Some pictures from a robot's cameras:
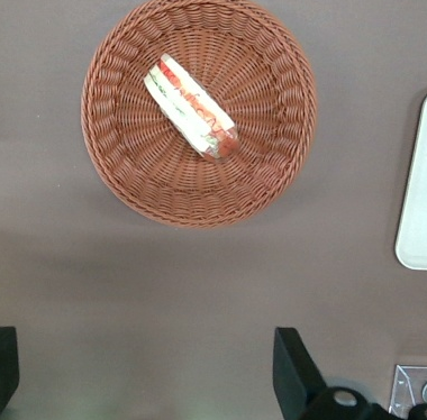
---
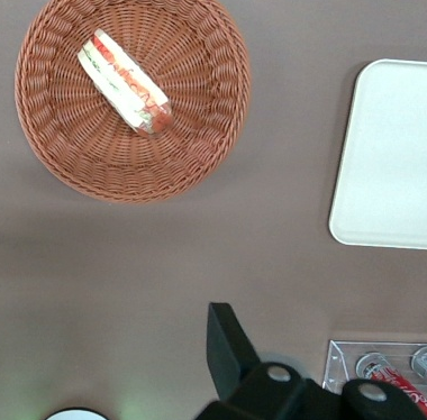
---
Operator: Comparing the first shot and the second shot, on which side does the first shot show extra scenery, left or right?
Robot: left
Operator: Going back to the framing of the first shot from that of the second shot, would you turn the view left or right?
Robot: left
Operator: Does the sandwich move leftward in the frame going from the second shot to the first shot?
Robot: no
